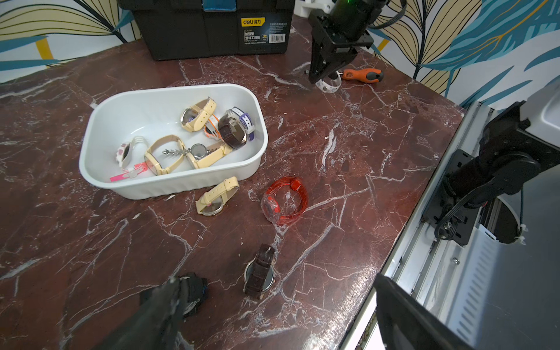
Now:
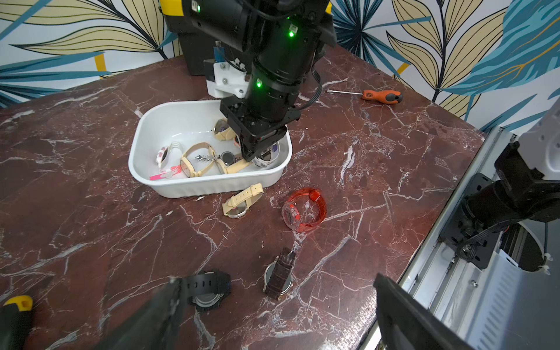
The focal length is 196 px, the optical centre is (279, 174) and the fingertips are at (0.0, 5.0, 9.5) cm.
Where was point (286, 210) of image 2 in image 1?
[265, 203]
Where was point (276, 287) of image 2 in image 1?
[255, 287]
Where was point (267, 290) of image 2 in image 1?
[246, 291]
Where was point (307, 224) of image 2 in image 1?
[288, 216]
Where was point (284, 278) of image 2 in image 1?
[262, 277]
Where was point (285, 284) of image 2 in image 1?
[265, 283]
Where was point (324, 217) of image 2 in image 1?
[306, 207]
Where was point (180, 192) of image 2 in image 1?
[146, 192]
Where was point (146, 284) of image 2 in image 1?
[113, 297]
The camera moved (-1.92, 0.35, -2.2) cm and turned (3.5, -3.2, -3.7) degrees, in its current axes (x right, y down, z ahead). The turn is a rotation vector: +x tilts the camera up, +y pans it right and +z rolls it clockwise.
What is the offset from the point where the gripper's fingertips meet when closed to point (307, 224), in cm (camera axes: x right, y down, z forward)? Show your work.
In image 1: (288, 216)
Lens distortion: small
Without the rotation = (288, 216) rotated by (-3.5, 3.2, 3.7) degrees = (296, 230)
Parallax in x = 296 - 307 = -11 px
Pixels from centre = 296 - 279 = 17 px
Depth = (focal length * move right - pixels from centre * move ahead) / parallax = (196 * (-1.92) - 17 * (-2.2)) / (-11) = (-376.32 - (-37.4)) / (-11) = -338.92 / (-11) = 30.8 cm
Right of the camera ≈ 4.5 cm
Down from the camera ≈ 7.4 cm
From the fingertips = (right, down, depth) - fingertips = (4.5, 7.4, 30.8) - (0.0, 5.0, 9.5) = (4.5, 2.4, 21.3) cm
Is that point where the fingertips would close? no
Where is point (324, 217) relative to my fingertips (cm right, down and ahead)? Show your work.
In image 1: (306, 207)
Lens distortion: small
Without the rotation = (306, 207) rotated by (-3.5, 3.2, 3.7) degrees = (315, 222)
Parallax in x = 315 - 324 = -9 px, too small to triangulate
Depth ≈ 31.7 cm
Right of the camera ≈ 7.3 cm
Down from the camera ≈ 6.6 cm
From the fingertips = (right, down, depth) - fingertips = (7.3, 6.6, 31.7) - (0.0, 5.0, 9.5) = (7.3, 1.6, 22.2) cm
Is that point where the fingertips would close? no
